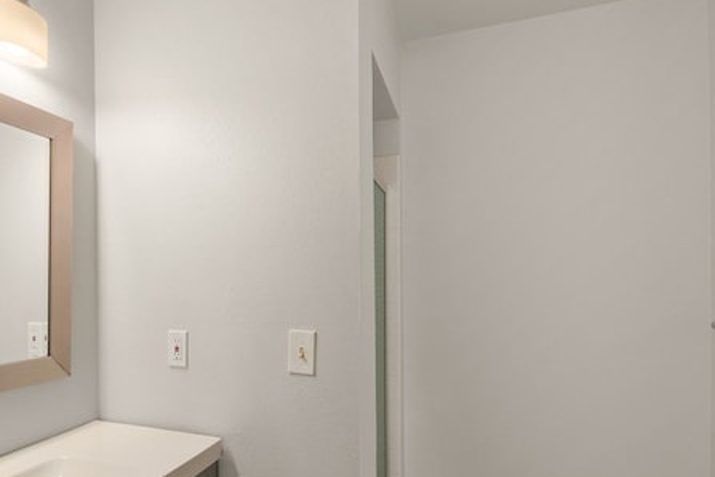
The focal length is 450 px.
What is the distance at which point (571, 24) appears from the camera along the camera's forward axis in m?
2.12

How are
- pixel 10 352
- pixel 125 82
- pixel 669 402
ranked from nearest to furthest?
pixel 10 352
pixel 125 82
pixel 669 402

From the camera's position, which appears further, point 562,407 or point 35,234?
point 562,407

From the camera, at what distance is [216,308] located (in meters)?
1.32

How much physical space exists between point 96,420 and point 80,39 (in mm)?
1268

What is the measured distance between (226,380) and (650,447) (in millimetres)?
1729

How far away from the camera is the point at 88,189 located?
143 cm

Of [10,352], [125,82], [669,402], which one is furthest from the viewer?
[669,402]

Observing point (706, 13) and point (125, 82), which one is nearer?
point (125, 82)

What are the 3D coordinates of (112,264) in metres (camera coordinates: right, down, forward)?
(-0.82, 0.09, 1.43)

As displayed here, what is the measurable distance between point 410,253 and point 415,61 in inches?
35.4

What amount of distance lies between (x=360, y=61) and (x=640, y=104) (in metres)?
1.33

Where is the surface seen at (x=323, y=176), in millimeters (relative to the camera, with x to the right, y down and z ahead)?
(-100, -166, 1275)

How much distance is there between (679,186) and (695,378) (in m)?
0.76

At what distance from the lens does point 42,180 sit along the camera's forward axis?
4.20ft

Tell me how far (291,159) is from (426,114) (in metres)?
1.10

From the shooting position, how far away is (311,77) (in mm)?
1305

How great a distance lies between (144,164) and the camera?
1426mm

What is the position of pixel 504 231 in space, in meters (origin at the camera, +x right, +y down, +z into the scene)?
(0.64, -0.02, 2.11)

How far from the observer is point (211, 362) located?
131 centimetres

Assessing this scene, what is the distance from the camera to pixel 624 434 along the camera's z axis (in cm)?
194

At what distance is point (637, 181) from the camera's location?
2.01m

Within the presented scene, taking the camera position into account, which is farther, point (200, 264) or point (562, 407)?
point (562, 407)
